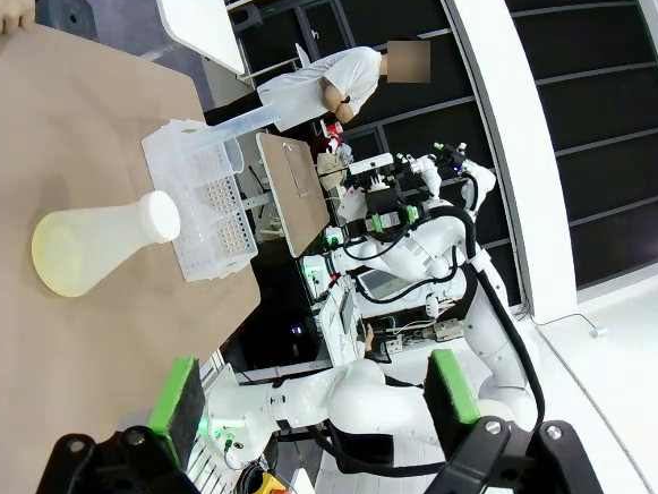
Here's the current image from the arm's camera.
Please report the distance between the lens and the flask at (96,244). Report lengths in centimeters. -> About 37.3cm from the camera.
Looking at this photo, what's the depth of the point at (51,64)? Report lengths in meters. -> 0.446m or so.
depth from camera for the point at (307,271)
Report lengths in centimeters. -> The depth is 196.5cm.
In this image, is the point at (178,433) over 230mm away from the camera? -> no
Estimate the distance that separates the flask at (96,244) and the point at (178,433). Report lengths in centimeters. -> That's roughly 33.2cm.
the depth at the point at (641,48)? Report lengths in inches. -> That's 137.8in.
